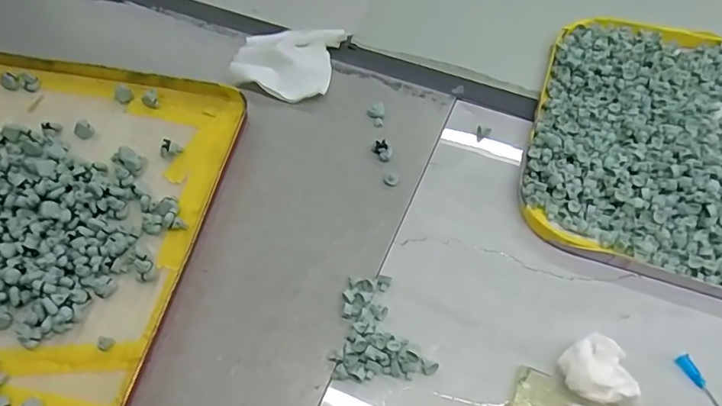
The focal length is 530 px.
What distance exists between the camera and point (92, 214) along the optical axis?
0.328 meters

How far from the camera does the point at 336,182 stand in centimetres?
35.1

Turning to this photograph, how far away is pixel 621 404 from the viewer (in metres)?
0.262

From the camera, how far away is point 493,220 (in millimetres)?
333

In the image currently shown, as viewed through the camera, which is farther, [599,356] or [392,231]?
[392,231]

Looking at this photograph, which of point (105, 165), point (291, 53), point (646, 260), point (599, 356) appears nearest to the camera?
point (599, 356)

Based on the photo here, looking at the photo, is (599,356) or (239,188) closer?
(599,356)

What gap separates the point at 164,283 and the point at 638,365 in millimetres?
269

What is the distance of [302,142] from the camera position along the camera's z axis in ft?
1.198

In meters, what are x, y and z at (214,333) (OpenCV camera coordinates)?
(-0.084, 0.075, 0.301)

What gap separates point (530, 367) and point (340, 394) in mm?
103

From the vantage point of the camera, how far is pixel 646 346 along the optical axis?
288mm

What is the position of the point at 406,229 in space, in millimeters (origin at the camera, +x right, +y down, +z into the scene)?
(29, 17, 332)

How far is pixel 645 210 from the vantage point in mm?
320

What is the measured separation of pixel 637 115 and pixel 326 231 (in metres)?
0.223

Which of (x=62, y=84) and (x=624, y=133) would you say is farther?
(x=62, y=84)

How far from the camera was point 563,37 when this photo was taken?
1.296 feet

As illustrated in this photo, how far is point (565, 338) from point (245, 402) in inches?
7.05

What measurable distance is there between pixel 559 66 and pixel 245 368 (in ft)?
0.960

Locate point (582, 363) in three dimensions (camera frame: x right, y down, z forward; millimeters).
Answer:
(113, 82, 268)

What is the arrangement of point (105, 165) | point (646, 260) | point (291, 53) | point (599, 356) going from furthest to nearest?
point (291, 53) → point (105, 165) → point (646, 260) → point (599, 356)

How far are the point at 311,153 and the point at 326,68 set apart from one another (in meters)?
0.078

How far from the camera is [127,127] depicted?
1.230 feet
